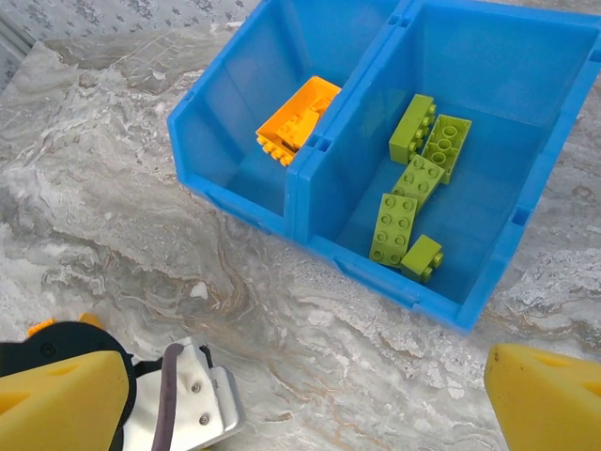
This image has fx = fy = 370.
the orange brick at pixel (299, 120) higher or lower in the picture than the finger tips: higher
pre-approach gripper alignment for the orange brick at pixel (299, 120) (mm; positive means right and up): (-3, 2)
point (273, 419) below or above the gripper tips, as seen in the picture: below
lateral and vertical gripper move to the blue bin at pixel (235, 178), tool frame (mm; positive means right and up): (-78, -62)
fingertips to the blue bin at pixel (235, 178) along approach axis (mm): 343
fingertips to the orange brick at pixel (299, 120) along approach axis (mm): 364
